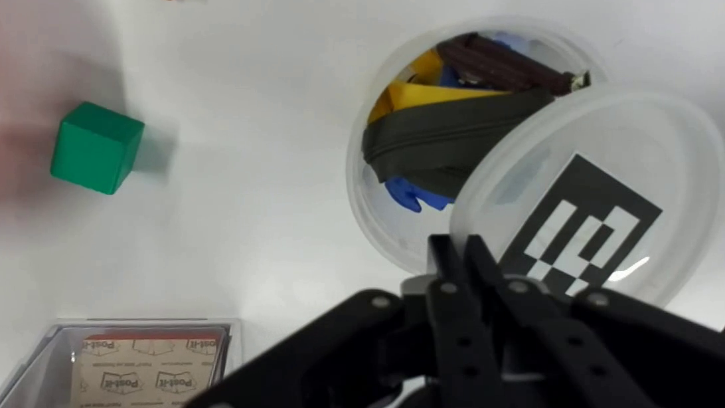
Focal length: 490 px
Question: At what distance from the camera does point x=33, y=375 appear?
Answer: 27.8 centimetres

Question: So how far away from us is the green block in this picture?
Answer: 22.8 centimetres

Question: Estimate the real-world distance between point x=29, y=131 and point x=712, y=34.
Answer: 35.8 centimetres

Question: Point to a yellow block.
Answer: The camera can't see the yellow block from here.

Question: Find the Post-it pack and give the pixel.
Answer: x=141, y=385

